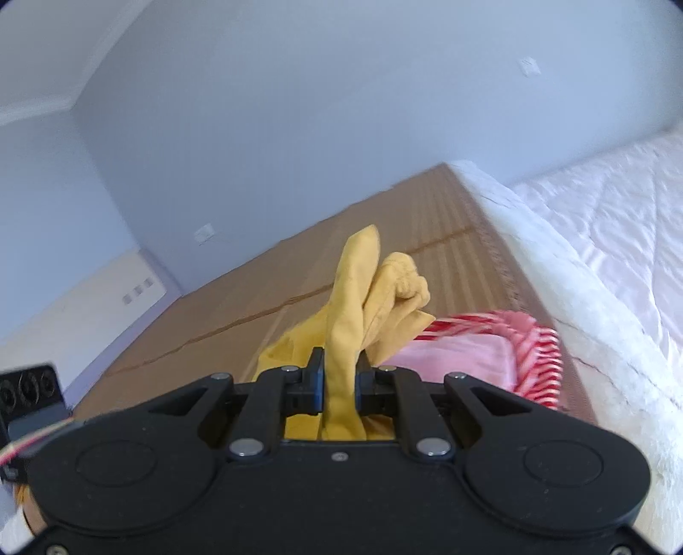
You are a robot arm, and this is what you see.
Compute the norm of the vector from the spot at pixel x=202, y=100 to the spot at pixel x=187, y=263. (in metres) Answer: Approx. 1.04 metres
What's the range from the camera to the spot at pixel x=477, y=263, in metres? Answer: Approx. 0.43 metres
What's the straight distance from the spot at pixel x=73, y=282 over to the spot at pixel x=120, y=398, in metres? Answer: Approx. 1.13 metres
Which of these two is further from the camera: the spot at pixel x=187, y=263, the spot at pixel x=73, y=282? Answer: The spot at pixel x=187, y=263
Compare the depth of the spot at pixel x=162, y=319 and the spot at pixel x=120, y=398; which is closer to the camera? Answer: The spot at pixel x=120, y=398
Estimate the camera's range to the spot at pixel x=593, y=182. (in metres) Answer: Approx. 0.99 metres
